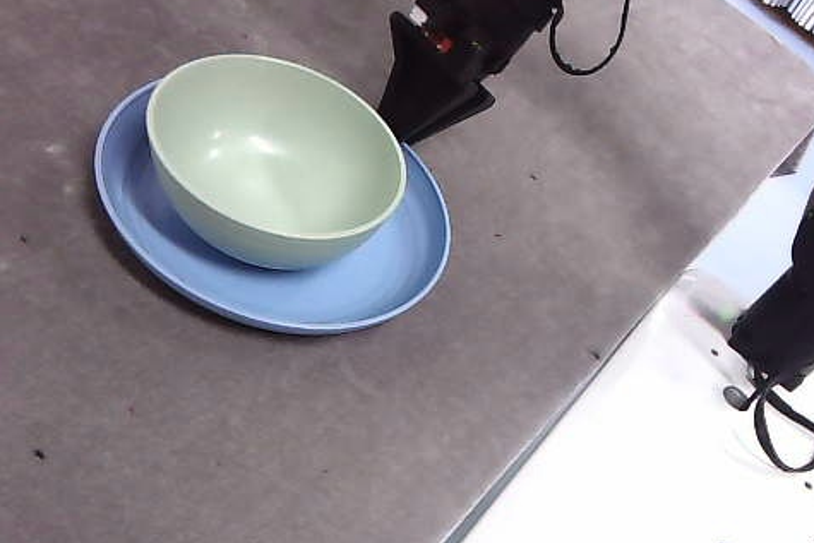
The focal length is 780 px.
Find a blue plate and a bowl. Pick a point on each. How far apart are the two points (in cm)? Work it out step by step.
Blue plate: at (353, 293), depth: about 44.8 cm
Bowl: at (278, 165), depth: about 47.0 cm
Gap across the image: about 9.3 cm
Depth gap = 47.0 - 44.8 = 2.2 cm
Straight-line distance = sqrt(gap across the image^2 + depth gap^2) = sqrt(9.3^2 + 2.2^2) = 9.6 cm
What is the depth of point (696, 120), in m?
0.73
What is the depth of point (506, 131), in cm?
61.1
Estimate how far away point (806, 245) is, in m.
0.47
